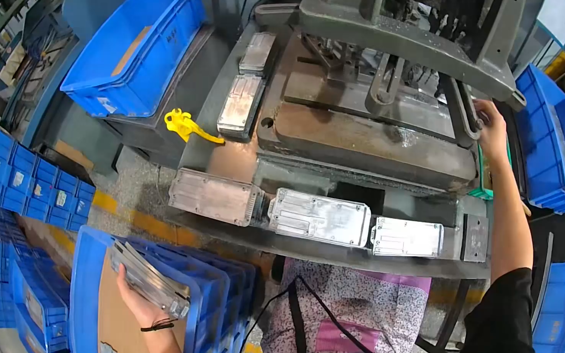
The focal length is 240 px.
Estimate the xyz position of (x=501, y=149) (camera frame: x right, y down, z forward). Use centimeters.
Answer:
(39.7, -4.8, 28.5)

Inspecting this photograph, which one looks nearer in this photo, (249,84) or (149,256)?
(149,256)

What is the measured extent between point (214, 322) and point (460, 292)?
3.412 feet

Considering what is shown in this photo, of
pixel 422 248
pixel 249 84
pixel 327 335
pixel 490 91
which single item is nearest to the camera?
pixel 490 91

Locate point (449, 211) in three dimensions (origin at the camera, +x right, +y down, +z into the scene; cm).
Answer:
(39.2, 8.5, 44.8)

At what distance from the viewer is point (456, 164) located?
13.93 inches

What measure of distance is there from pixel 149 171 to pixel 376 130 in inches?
53.23

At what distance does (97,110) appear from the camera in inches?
24.88

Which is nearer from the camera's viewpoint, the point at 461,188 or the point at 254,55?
the point at 461,188

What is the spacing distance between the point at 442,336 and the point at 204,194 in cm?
113.8

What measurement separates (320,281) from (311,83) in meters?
0.452

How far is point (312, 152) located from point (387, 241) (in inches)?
8.48

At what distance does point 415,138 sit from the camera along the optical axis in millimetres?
378

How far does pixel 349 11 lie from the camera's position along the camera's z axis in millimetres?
230

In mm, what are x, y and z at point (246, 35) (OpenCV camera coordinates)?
(-108, -400, 578)

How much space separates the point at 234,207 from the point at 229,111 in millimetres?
243

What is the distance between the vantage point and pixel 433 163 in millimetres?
358

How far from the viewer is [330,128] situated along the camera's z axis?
1.275ft

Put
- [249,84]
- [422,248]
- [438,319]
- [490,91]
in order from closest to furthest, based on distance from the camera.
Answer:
[490,91] → [422,248] → [249,84] → [438,319]

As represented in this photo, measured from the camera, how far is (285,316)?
49.1cm

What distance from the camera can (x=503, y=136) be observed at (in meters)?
0.291

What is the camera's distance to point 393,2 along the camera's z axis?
31.1 cm

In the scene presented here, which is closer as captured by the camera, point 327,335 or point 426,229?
point 426,229
